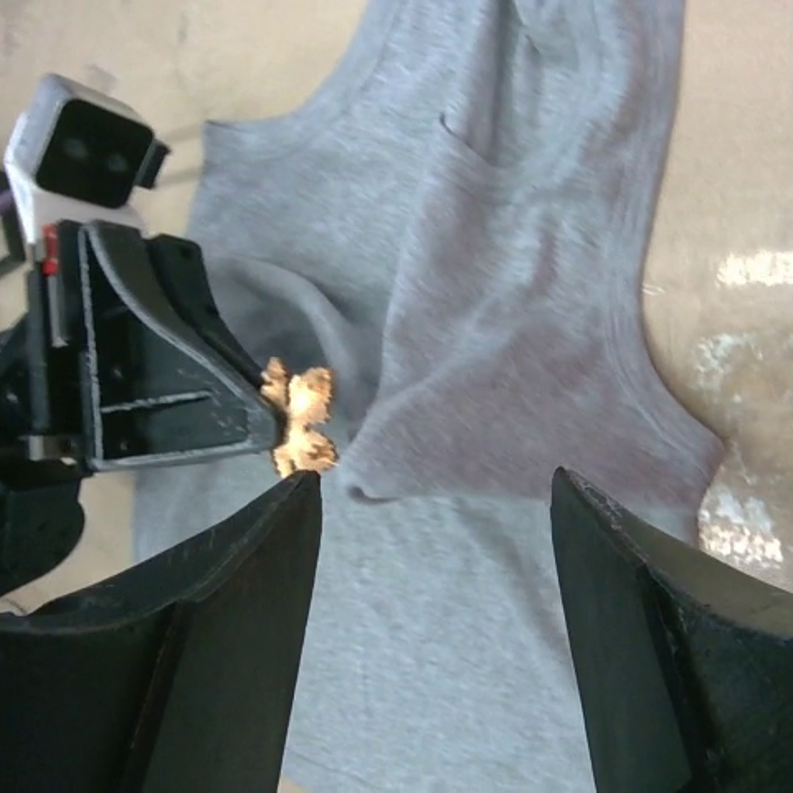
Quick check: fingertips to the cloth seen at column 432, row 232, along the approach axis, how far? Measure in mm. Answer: 145 mm.
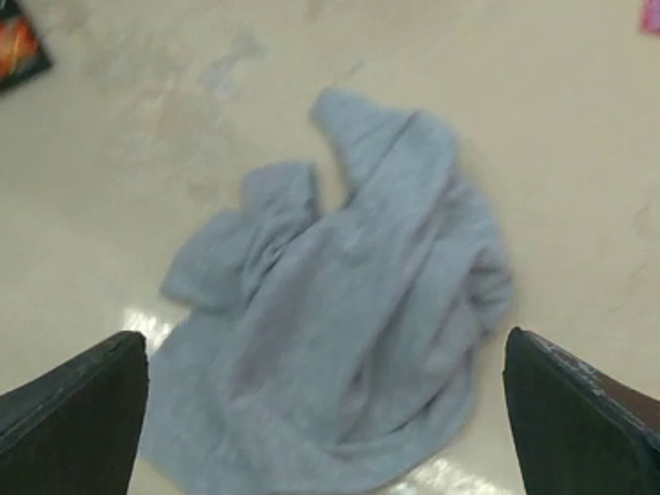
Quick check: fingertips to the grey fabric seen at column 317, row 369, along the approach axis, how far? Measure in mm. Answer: 127 mm.
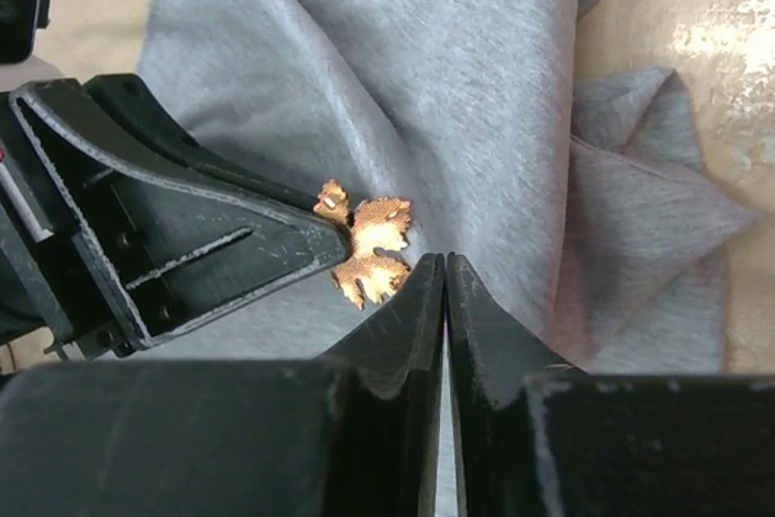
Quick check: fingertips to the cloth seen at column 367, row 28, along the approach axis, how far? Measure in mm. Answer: 132 mm.
